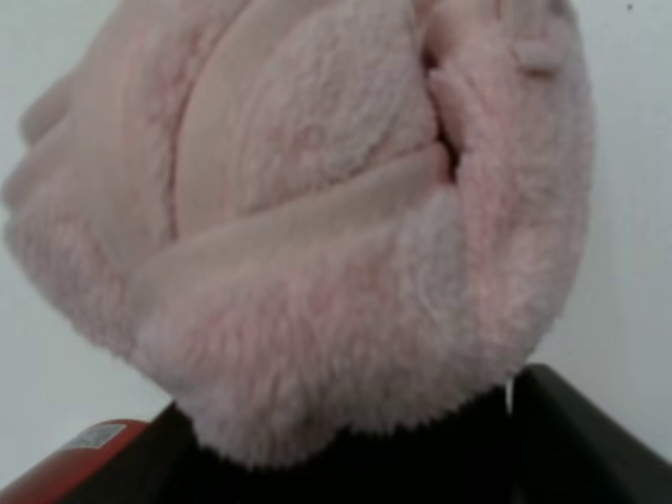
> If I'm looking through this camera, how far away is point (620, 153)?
I'd say 6.1 inches.
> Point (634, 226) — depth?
Approximately 6.2 inches.
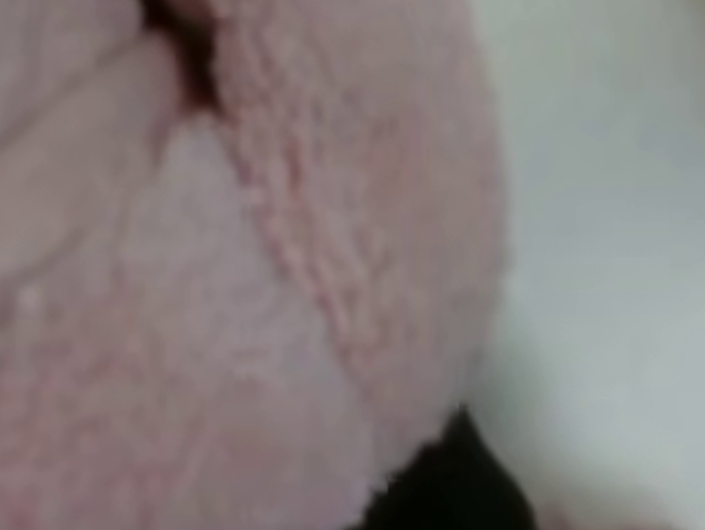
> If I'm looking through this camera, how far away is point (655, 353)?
I'd say 5.5 inches.
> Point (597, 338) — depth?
Approximately 5.5 inches.
